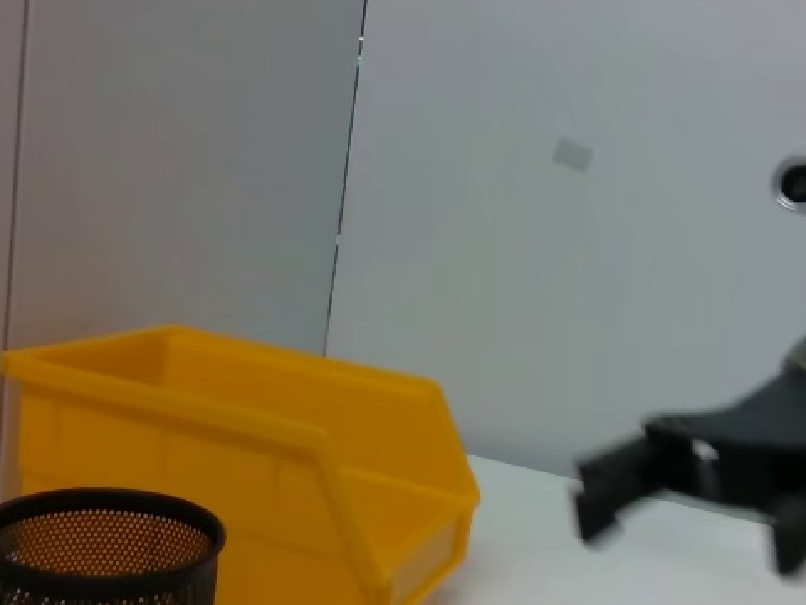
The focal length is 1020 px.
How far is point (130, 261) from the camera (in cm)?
62.8
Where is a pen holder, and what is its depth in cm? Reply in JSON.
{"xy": [93, 599], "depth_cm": 31.6}
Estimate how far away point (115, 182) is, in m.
0.603
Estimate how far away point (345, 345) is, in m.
0.918
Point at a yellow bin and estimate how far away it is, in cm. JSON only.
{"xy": [227, 491], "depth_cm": 47.5}
